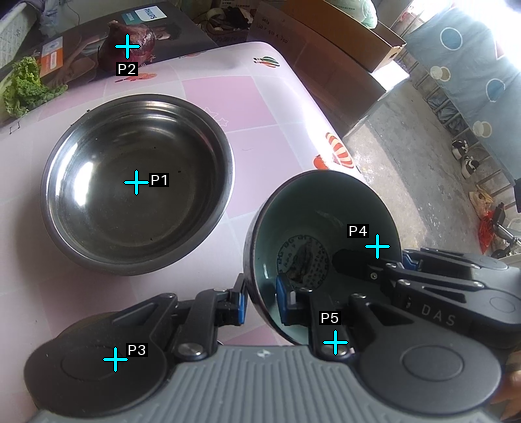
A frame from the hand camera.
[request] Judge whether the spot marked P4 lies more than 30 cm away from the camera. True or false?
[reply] False
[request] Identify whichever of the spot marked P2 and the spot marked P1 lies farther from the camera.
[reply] The spot marked P2
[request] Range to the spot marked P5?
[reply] 6.2 cm
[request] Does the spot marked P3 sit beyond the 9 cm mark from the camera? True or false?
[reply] False
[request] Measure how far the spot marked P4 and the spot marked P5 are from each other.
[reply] 11.9 cm
